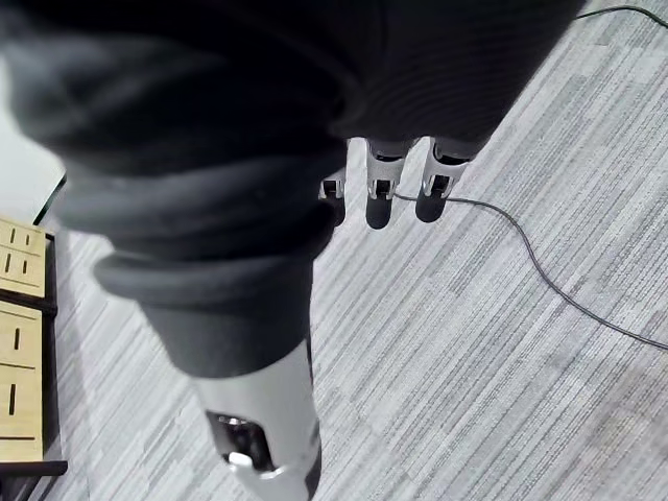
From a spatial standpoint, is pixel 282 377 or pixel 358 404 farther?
pixel 358 404

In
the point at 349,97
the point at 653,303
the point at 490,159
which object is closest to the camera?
the point at 349,97

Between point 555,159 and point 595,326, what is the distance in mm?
339

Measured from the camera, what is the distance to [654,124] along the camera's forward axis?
56.7 centimetres

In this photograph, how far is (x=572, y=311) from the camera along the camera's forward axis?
54.6 cm

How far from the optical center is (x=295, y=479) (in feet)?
0.237

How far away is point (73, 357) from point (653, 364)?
1.742 m

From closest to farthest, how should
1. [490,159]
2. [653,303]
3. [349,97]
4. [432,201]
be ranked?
[349,97] < [432,201] < [653,303] < [490,159]

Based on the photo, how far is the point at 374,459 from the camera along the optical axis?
0.619 meters

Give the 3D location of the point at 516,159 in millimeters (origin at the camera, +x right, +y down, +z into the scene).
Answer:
(409, -223, 677)

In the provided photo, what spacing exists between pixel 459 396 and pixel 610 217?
1.382 ft

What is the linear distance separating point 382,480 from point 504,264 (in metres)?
0.478

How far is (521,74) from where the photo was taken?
0.202 feet

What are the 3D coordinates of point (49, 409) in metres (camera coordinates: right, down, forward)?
(-1.094, 0.582, 1.231)

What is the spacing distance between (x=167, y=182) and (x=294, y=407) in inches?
1.98

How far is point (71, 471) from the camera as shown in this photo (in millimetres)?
1026

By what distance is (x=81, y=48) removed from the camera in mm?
33

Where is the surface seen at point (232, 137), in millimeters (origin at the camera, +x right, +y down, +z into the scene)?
(-13, -17, 43)

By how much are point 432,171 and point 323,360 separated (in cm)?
66.8

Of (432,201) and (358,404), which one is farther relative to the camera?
(358,404)

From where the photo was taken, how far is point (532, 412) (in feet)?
1.722

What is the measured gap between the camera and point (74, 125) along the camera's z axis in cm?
3.7
